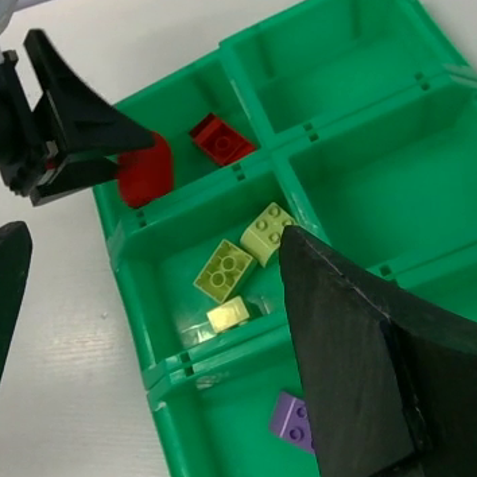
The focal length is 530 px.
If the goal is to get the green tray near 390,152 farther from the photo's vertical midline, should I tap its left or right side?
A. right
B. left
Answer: B. left
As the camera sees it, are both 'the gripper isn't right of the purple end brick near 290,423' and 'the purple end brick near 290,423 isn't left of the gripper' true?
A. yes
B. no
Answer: A. yes
